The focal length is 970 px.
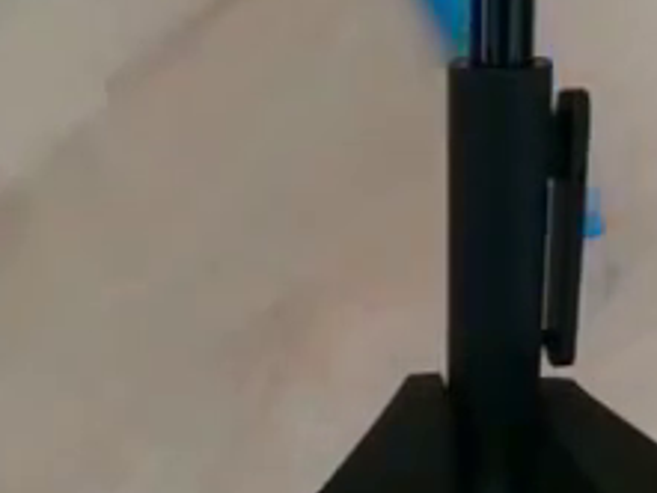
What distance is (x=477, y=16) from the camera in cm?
8.9

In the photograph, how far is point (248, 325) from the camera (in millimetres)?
184

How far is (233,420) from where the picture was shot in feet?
0.617

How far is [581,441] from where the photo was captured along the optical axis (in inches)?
3.36

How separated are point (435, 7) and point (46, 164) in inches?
2.98

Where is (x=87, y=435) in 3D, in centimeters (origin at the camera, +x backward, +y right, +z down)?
(-18.9, -4.6, 3.6)

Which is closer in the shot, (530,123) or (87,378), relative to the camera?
(530,123)

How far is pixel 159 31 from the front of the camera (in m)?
0.173

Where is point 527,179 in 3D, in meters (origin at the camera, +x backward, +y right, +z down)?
(-0.092, 0.019, -0.006)

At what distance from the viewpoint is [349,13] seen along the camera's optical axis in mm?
172

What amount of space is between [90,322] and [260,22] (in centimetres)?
6.4

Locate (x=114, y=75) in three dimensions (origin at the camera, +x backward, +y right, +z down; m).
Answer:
(-0.174, -0.038, -0.030)

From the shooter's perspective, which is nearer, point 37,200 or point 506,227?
point 506,227

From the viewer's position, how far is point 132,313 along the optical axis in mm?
184

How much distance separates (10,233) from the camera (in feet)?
0.594

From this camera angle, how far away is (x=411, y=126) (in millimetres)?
175

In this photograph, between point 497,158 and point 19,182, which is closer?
point 497,158

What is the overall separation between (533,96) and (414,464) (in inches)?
1.40

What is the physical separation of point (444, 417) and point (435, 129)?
0.092m

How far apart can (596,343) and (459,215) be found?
0.099m

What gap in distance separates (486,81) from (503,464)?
0.040 meters
